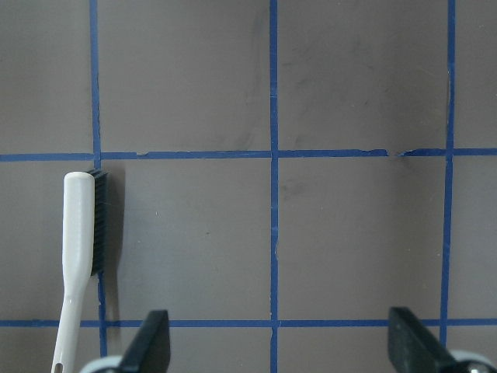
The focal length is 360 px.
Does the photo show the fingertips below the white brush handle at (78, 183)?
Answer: yes
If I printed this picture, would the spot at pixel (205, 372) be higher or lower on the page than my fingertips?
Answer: lower
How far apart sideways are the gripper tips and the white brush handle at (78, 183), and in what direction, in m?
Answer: 0.224 m to the left
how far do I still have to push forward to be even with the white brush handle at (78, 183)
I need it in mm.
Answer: approx. 287 mm
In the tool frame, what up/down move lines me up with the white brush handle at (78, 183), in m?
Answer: 0.036 m up
